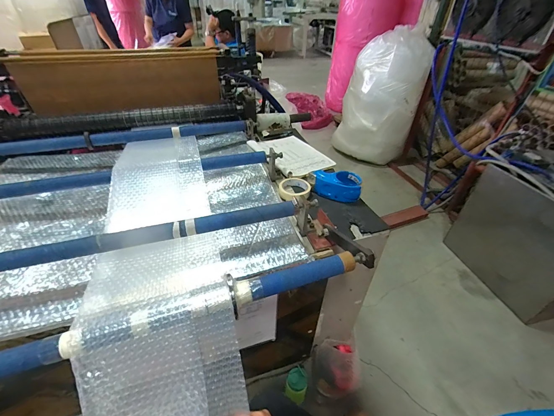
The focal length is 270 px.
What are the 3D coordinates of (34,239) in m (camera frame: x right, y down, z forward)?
(-0.580, 0.075, 0.644)

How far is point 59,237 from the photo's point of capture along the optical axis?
65.6 cm

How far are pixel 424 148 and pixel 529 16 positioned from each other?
1161 mm

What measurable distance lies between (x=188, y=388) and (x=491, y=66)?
242.0 centimetres

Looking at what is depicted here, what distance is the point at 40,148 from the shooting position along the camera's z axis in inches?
33.11

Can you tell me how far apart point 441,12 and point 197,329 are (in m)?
2.756

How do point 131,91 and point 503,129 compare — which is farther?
point 503,129

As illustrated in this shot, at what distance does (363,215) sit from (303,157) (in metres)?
0.356

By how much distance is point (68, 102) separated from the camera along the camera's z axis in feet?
3.311

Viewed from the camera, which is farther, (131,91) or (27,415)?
(131,91)

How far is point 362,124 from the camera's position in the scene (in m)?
2.353

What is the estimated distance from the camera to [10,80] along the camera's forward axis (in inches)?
35.88

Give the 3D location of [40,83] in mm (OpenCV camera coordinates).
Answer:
(-832, -437, 947)

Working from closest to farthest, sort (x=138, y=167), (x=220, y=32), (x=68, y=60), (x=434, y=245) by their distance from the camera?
(x=138, y=167)
(x=68, y=60)
(x=434, y=245)
(x=220, y=32)

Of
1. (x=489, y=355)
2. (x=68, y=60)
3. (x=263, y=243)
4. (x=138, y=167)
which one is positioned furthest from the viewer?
(x=489, y=355)

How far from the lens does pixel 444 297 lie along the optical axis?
4.610 ft

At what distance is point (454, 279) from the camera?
1520mm

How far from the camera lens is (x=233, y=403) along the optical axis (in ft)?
1.447

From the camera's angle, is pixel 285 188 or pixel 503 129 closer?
pixel 285 188

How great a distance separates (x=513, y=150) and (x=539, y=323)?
84.8cm

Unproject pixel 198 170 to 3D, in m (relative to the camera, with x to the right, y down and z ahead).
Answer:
(-0.213, -0.103, 0.735)

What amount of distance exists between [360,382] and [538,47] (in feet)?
5.896

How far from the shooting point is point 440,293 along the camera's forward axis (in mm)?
1420
